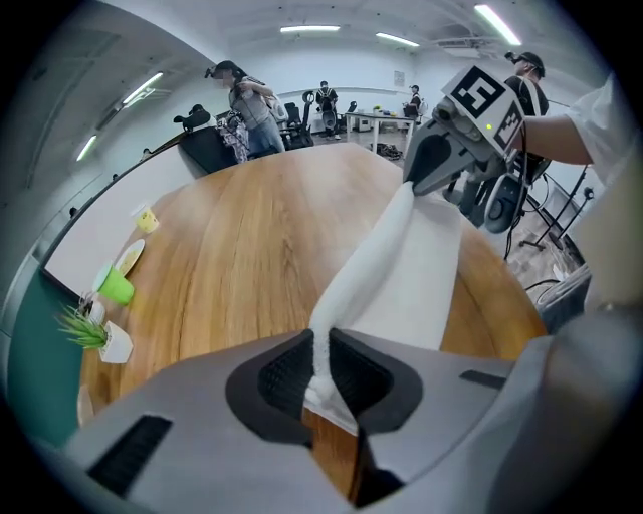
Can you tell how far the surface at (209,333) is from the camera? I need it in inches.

Depth: 5.8 in.

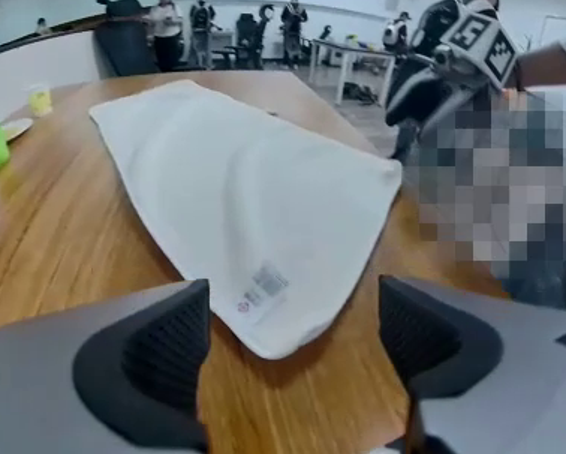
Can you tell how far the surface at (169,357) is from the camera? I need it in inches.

Depth: 2.6 in.

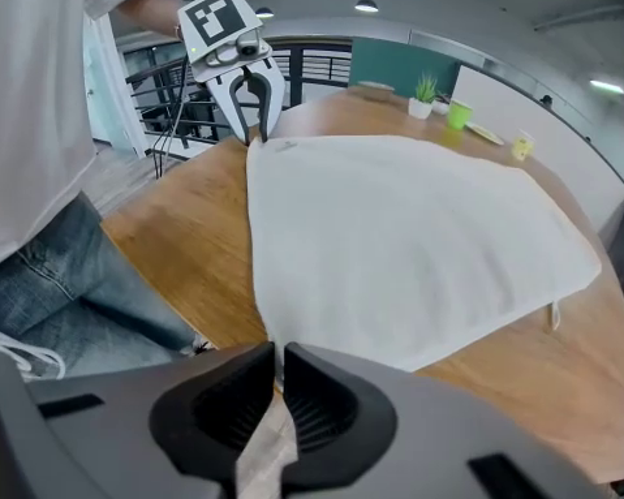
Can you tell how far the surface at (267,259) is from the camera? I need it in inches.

Depth: 6.1 in.

